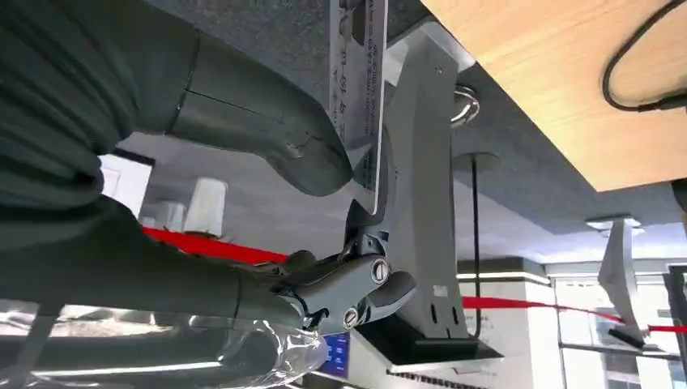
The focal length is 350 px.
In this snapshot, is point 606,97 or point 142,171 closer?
point 606,97

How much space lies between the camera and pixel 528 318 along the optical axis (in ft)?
13.971

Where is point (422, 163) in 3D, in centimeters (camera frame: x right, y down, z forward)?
(24.4, -10.4, 109.1)

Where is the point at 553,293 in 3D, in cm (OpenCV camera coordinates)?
(303.9, 140.6, 504.0)

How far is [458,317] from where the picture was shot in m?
0.988

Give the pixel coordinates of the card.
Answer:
(359, 97)

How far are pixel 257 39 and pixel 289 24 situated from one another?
0.500 feet

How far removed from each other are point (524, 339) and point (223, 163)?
403.7 centimetres

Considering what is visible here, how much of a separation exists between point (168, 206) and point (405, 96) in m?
2.636

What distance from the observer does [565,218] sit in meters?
2.987

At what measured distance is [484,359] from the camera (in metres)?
0.960

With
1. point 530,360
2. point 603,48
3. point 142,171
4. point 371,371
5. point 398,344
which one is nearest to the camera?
point 603,48

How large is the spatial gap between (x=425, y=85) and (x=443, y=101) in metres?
0.102

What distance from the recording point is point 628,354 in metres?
4.389

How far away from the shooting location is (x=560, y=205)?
268.6 cm

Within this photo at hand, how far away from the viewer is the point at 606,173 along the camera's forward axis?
1.425 ft

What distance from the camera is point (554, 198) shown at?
101.21 inches

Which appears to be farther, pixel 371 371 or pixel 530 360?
pixel 371 371
